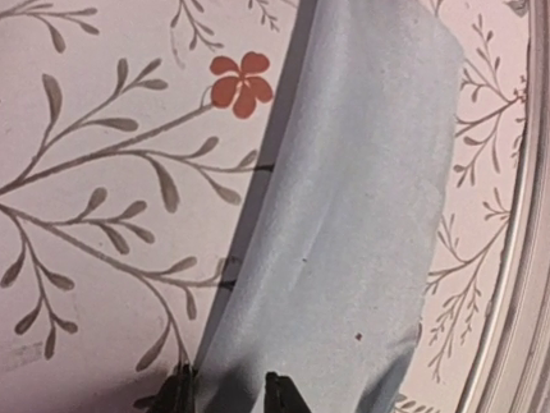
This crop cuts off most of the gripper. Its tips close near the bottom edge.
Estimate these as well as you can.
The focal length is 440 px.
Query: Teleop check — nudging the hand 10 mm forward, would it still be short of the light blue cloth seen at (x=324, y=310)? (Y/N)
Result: Y
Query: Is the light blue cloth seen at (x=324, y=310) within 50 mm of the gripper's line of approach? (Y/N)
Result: Y
